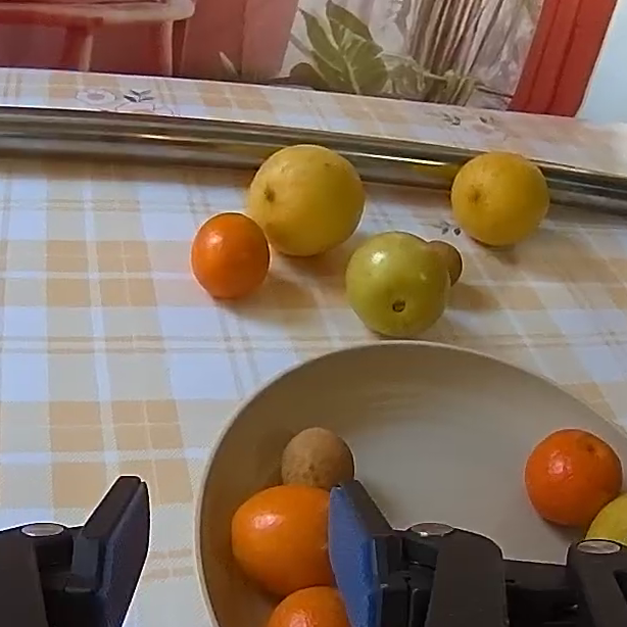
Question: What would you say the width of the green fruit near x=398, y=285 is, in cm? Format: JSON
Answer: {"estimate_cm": 4.8}

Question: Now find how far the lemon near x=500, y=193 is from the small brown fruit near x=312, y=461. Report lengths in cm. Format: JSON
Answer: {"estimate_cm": 22.3}

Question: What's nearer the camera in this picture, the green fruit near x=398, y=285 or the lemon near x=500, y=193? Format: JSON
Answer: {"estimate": "green fruit"}

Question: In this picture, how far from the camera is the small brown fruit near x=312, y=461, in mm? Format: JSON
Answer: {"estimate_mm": 256}

